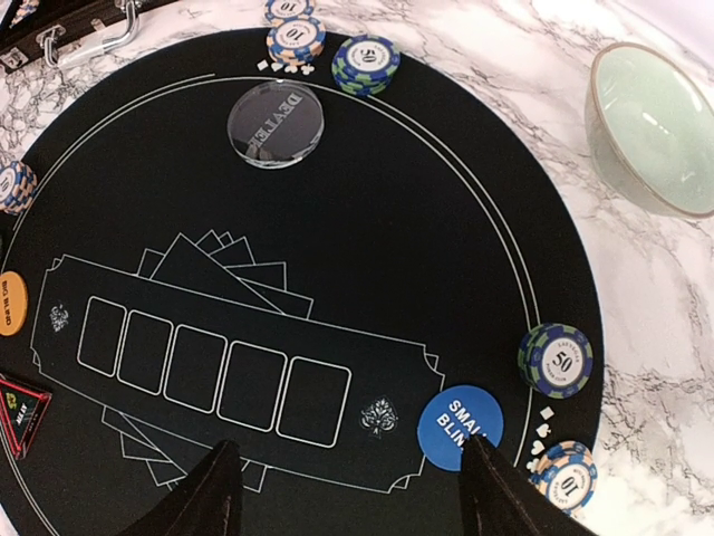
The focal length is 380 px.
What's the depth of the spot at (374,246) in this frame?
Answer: Looks like 8.4 inches.
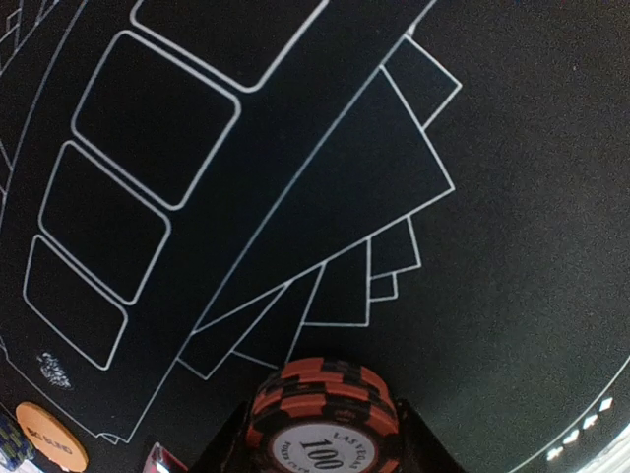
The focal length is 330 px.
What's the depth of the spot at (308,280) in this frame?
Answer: Looks like 3.3 inches.
